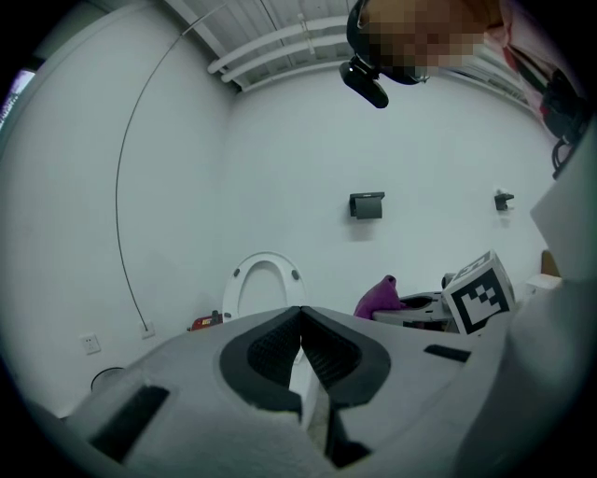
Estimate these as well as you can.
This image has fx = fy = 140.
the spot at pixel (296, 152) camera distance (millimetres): 891
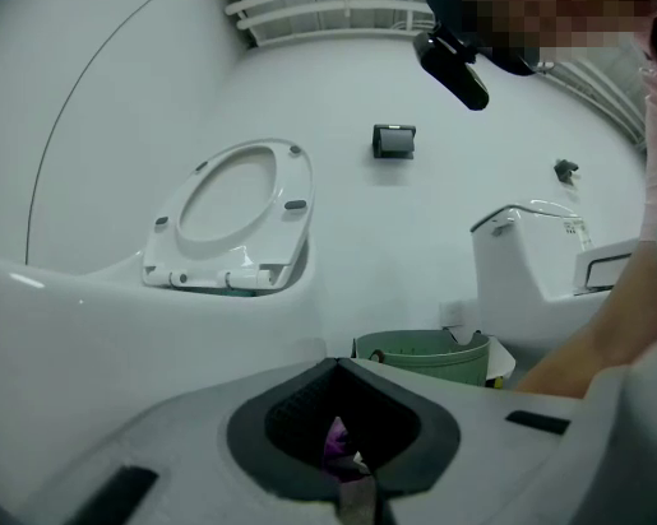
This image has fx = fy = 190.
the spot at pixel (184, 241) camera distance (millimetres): 320
